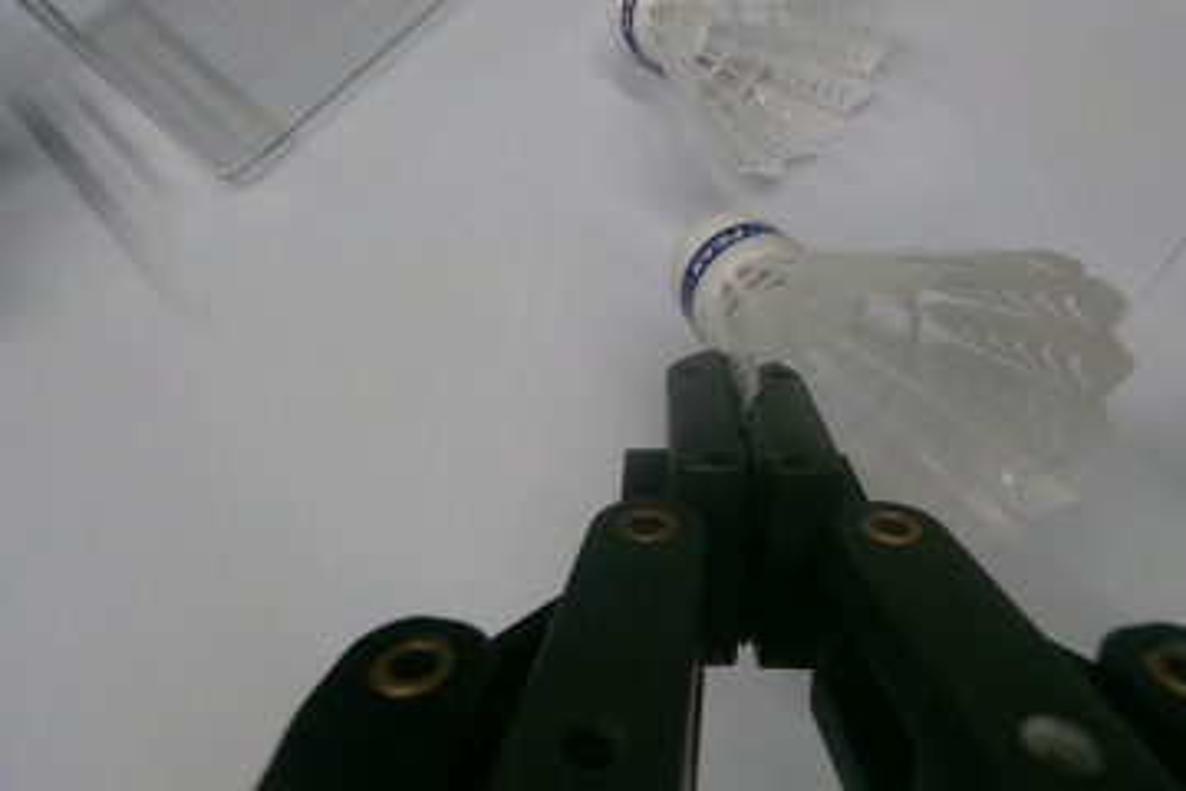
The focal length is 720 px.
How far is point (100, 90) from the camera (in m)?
0.289
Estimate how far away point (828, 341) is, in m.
0.130
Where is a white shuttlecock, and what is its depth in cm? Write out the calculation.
Location: (920, 337)
Edge pixels: (703, 223), (1101, 444)
Apparent size = √((1101 - 703)² + (444 - 223)²) = 455 px
Real size ≈ 8.8 cm
Depth = focal length · real size / apparent size = 720 · 8.8 / 455 = 13.9 cm
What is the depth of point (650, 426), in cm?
17.4
